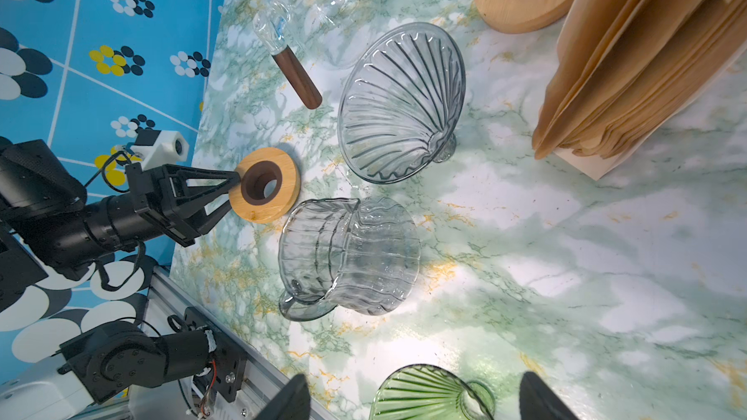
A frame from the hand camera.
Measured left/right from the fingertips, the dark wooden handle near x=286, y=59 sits 13 centimeters left.
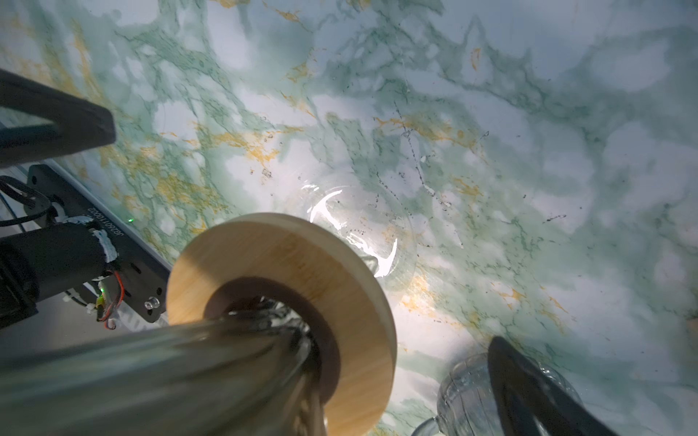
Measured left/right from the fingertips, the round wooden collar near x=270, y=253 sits 3 centimeters left.
